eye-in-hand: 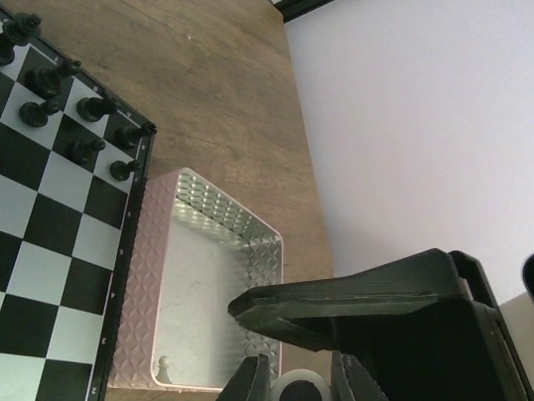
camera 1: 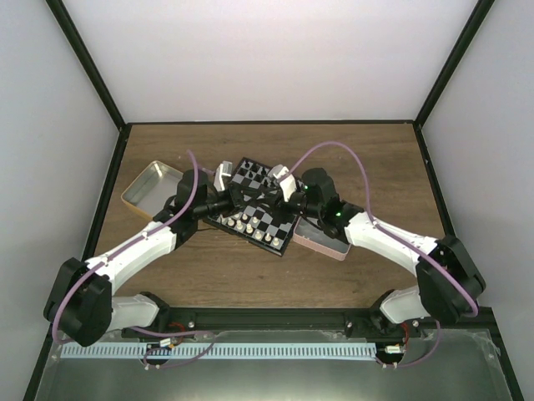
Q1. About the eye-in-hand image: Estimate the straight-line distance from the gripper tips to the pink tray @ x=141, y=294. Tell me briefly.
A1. The gap from the gripper tips to the pink tray @ x=141, y=294 is around 8.5 inches.

